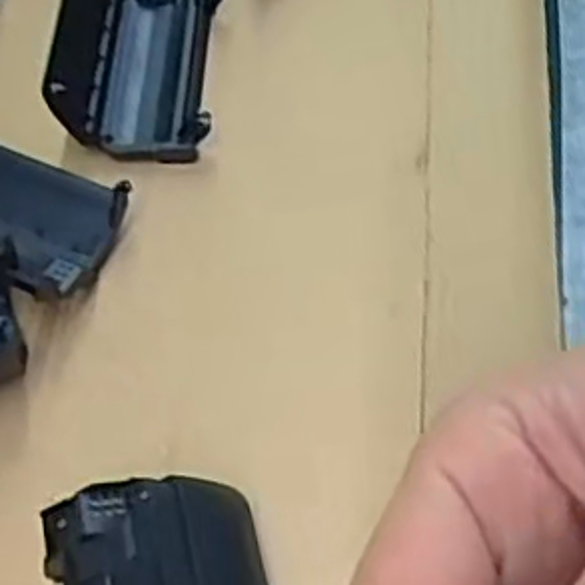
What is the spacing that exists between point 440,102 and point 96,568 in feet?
0.60

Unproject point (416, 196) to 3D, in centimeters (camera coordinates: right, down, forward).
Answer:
(3.5, -2.7, 31.6)

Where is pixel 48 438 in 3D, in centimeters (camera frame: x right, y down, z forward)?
(-6.1, 3.7, 28.0)

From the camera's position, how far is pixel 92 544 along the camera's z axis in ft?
0.80

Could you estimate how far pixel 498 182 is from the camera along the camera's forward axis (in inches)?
13.44

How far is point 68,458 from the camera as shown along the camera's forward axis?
277mm

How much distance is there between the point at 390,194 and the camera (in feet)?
1.04

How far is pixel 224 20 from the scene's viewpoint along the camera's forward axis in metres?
0.36

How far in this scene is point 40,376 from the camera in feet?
0.95

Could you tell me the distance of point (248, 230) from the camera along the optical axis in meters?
0.32

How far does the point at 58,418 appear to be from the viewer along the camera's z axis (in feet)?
0.93

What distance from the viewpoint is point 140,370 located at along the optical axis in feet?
0.95

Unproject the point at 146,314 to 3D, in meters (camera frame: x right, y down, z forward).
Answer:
(-0.039, 0.006, 0.300)
